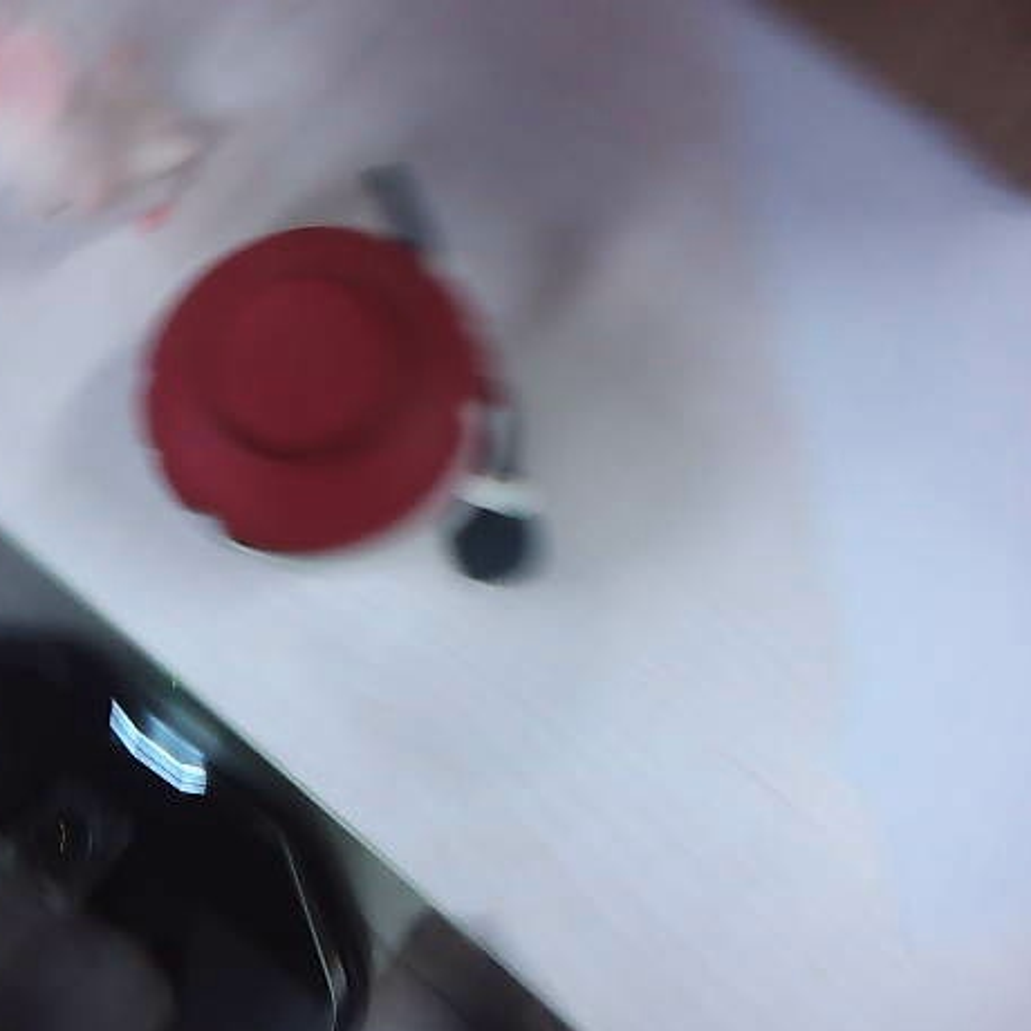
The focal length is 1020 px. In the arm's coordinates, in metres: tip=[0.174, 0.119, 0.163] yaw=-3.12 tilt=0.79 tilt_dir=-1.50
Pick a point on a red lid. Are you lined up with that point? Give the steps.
Red lid: at (319, 364)
Going straight down, the gripper lands at: (371, 846)
Error right in the picture: about -0.006 m
Error up in the picture: about 0.085 m
Picture right, in the arm's axes = (cos(yaw), sin(yaw)) = (cos(-3.12), sin(-3.12)) = (-1.000, -0.022)
Picture up, in the arm's axes = (-sin(yaw), cos(yaw)) = (0.022, -1.000)
Move = error right * picture right + error up * picture up = -0.006 * (-1.000, -0.022) + 0.085 * (0.022, -1.000) = (0.008, -0.085) m
Goal = tip + move = (0.174, 0.119) + (0.008, -0.085) = (0.182, 0.034) m
Length of the move = sqrt(0.008^2 + (-0.085)^2) = 0.085 m
Lined up (within 0.02 m)? 0.085 >= 0.02, so no
